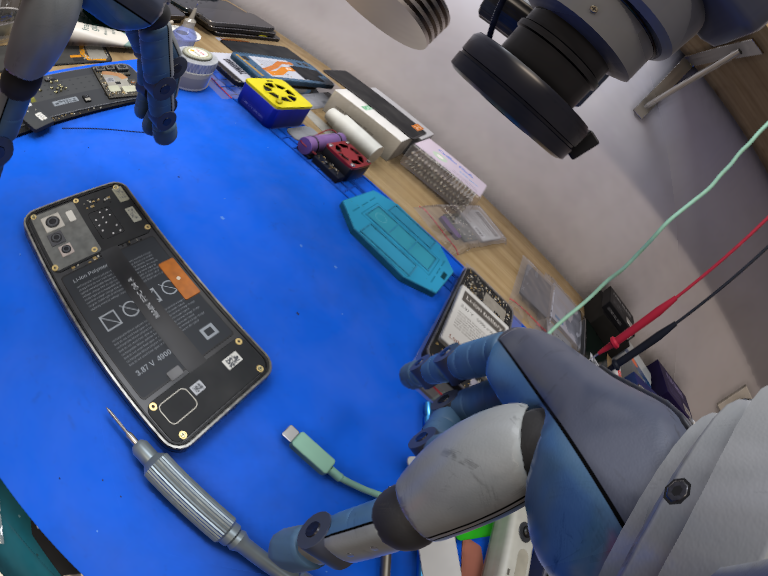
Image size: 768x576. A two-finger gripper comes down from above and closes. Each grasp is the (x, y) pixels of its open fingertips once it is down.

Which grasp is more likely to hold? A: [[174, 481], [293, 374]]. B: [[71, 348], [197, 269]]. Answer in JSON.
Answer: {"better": "B", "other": "slips"}

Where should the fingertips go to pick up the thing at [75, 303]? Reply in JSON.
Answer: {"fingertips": [[63, 335], [193, 264]]}

